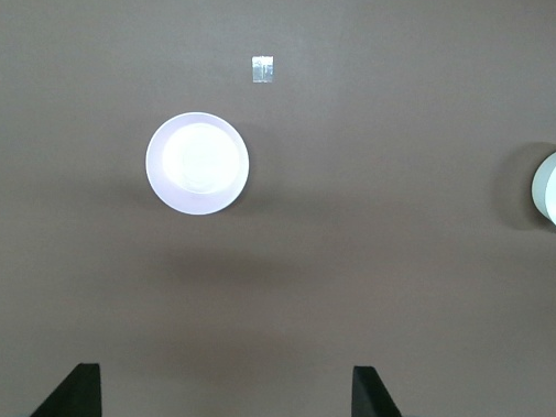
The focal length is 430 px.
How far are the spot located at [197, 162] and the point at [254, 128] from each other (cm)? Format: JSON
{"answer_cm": 8.4}

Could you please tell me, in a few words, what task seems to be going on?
Unclear; the gripper is holding nothing visible

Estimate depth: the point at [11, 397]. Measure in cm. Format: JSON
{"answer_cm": 58.9}

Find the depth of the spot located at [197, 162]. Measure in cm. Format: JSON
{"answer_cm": 53.7}

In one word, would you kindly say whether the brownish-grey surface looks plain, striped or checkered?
Plain

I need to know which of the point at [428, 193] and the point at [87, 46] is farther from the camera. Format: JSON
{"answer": "point at [428, 193]"}

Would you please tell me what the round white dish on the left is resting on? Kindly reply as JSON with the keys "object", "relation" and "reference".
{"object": "round white dish", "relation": "on", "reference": "brownish-grey surface"}

